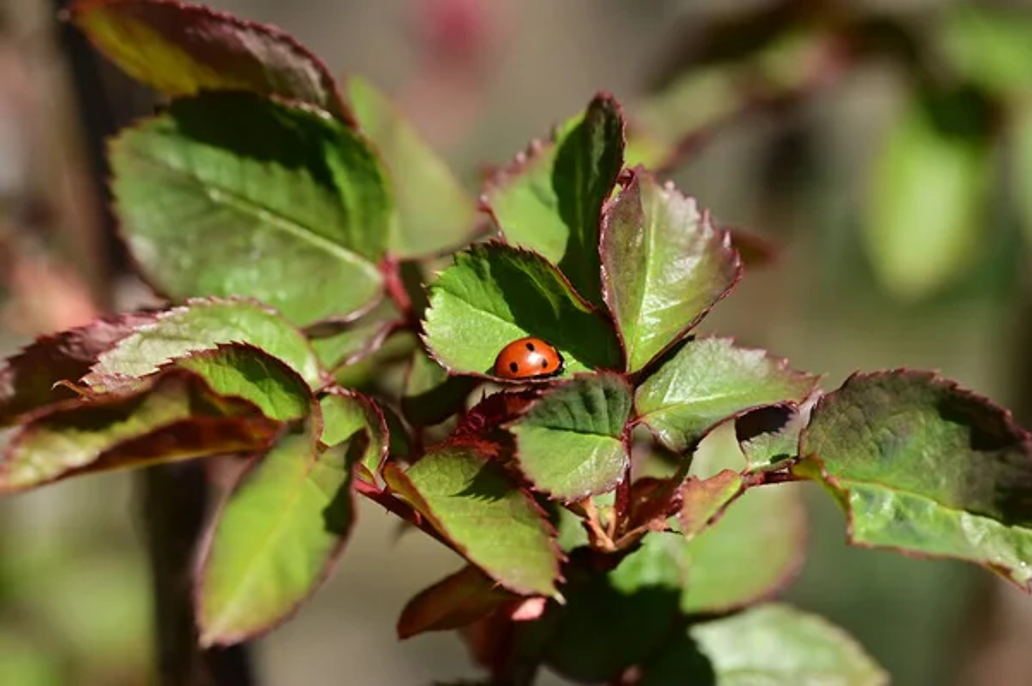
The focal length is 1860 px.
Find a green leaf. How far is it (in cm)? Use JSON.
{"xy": [255, 203], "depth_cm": 20.4}
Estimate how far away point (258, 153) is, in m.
0.203
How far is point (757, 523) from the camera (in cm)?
22.5
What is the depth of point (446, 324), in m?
0.179
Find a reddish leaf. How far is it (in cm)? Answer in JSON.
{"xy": [453, 602], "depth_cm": 17.8}
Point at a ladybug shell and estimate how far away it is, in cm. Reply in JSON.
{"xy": [528, 360], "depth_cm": 17.6}
